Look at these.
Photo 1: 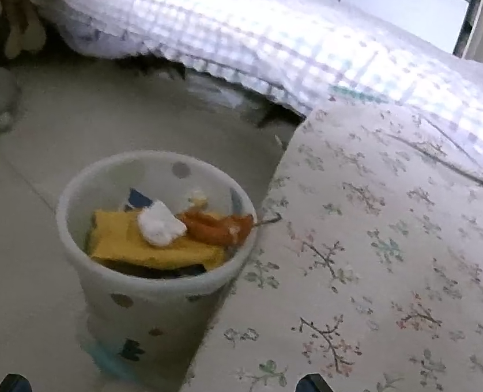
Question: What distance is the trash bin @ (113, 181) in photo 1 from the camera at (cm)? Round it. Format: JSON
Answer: {"value_cm": 37}

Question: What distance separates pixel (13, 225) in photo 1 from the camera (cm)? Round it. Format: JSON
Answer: {"value_cm": 64}

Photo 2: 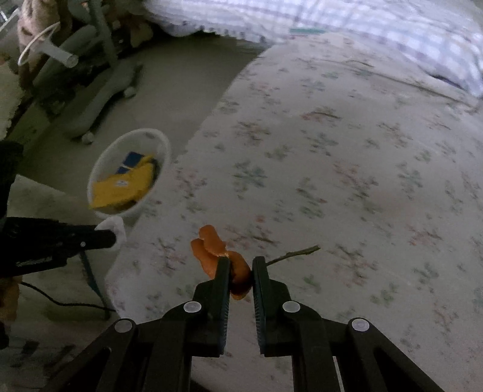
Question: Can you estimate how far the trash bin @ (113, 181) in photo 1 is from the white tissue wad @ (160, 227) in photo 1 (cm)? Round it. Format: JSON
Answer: {"value_cm": 12}

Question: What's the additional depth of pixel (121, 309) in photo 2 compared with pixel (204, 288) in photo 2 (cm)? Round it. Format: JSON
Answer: {"value_cm": 11}

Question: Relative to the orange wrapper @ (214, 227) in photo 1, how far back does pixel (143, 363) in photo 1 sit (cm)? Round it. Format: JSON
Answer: {"value_cm": 6}

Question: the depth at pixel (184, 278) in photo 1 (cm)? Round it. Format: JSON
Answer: {"value_cm": 26}

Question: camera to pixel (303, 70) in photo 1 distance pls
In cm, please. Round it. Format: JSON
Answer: {"value_cm": 70}

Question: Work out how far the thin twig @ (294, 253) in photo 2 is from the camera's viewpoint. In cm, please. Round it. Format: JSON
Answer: {"value_cm": 19}

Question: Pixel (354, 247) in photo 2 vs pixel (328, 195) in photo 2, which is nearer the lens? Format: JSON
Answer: {"value": "pixel (354, 247) in photo 2"}

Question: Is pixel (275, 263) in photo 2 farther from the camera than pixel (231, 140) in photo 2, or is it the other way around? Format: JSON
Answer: {"value": "pixel (231, 140) in photo 2"}

